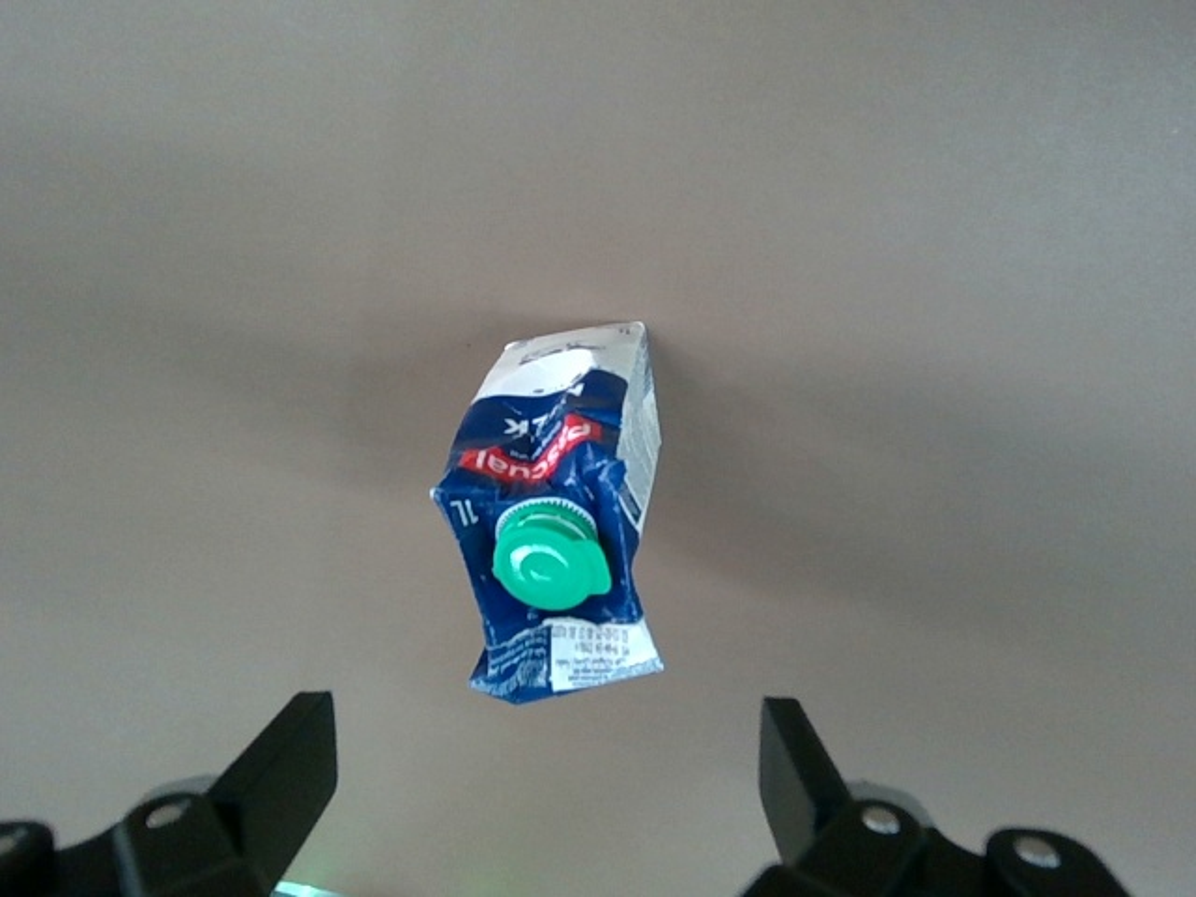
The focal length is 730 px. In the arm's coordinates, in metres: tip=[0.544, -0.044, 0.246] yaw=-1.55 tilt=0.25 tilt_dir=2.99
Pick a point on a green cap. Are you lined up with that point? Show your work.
Green cap: pixel (550, 561)
Going straight down, the gripper lands at: (571, 595)
Offset right in the image ≈ -0.006 m
Offset up in the image ≈ 0.011 m
Image right, in the arm's axes = (cos(yaw), sin(yaw)) = (cos(-1.55), sin(-1.55)) = (0.021, -1.000)
Image up, in the arm's axes = (-sin(yaw), cos(yaw)) = (1.000, 0.021)
Move = offset right * image right + offset up * image up = -0.006 * (0.021, -1.000) + 0.011 * (1.000, 0.021) = (0.011, 0.006) m
Goal = tip + move = (0.544, -0.044) + (0.011, 0.006) = (0.555, -0.038) m
Length of the move = sqrt(0.011^2 + 0.006^2) = 0.013 m
Lined up (within 0.02 m)? 0.013 < 0.02, so yes
